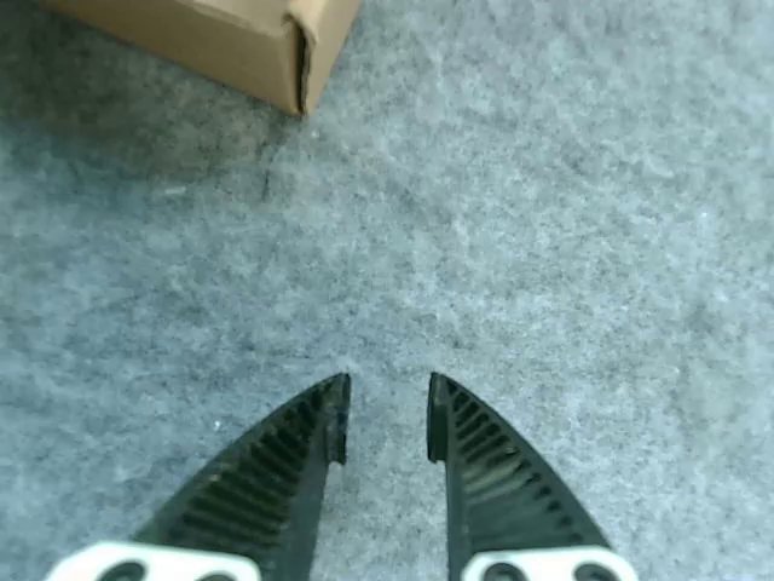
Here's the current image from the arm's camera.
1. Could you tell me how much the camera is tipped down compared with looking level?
81 deg
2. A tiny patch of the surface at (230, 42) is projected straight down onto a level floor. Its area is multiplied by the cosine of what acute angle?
85 deg
